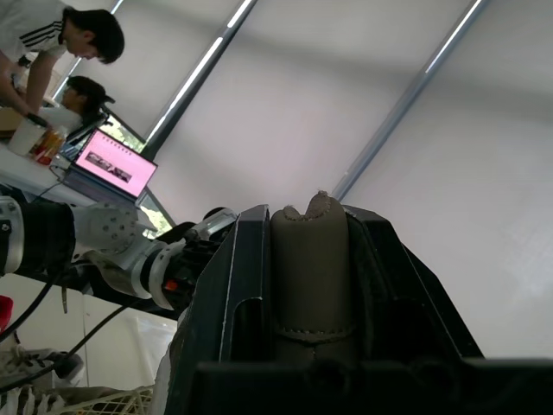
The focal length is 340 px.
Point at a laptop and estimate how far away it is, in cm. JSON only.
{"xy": [110, 173], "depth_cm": 151.5}
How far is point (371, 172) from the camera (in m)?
1.185
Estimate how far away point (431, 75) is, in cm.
117.2
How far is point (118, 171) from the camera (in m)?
1.537
